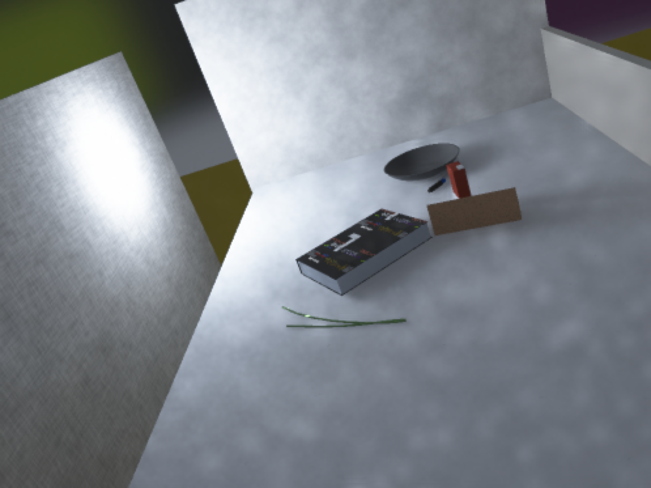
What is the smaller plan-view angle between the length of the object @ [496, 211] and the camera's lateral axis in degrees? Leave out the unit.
14
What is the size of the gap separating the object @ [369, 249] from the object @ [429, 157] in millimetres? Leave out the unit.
147
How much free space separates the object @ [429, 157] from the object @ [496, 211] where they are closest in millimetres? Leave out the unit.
195
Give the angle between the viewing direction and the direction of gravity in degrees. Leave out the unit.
66
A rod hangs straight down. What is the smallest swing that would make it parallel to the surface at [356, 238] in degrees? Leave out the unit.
90
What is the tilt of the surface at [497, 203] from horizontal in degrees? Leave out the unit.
90
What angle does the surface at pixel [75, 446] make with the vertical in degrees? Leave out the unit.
0
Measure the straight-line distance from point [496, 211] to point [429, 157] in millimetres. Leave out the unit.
407
